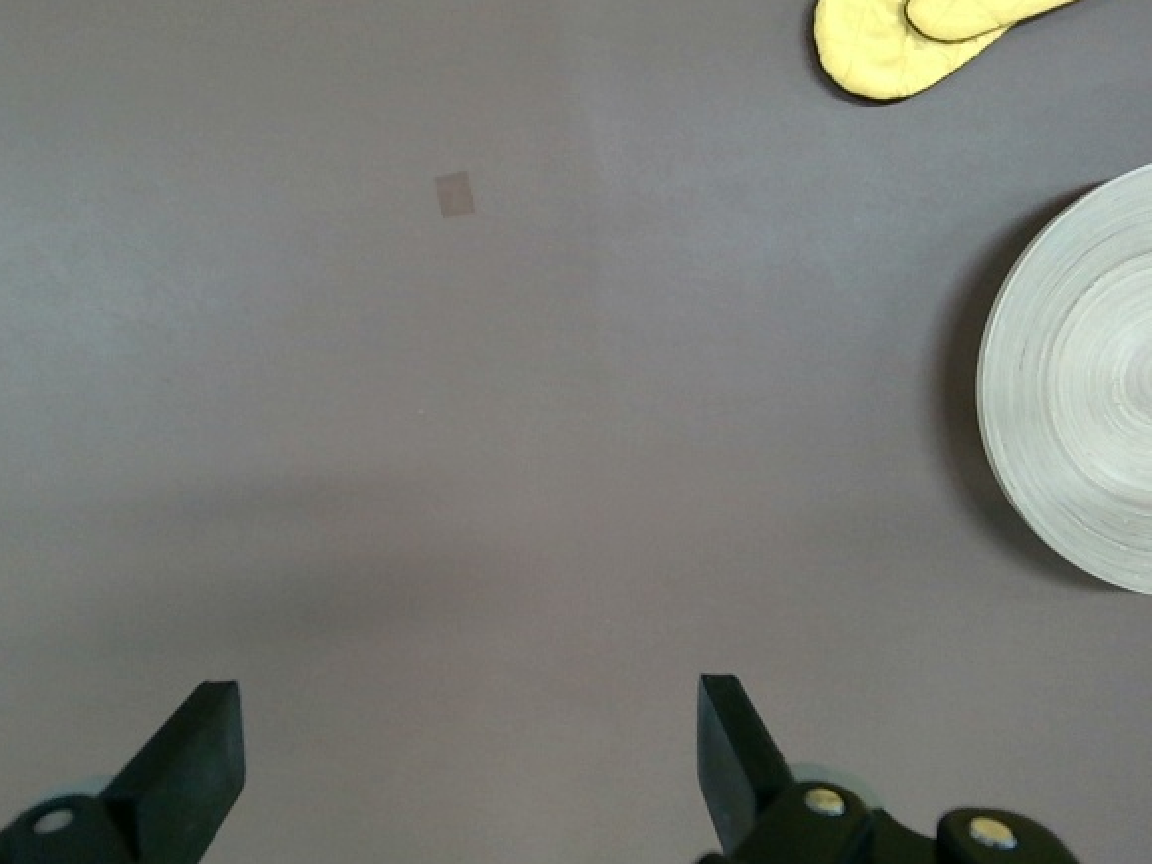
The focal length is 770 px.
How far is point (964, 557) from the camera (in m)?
0.565
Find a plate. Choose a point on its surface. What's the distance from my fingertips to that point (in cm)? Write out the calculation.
Where the fingertips would meet: at (474, 693), depth ≈ 16.4 cm
Plate: at (1065, 352), depth ≈ 53.0 cm
Forward = object depth - fingertip depth = 53.0 - 16.4 = 36.6 cm
Right of the fingertips ≈ 38.7 cm
Down from the fingertips ≈ -9.7 cm
Distance = √(forward² + right² + down²) = √(36.6² + 38.7² + (-9.7)²) = 54.1 cm
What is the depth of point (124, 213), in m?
0.556
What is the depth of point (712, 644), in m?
0.575
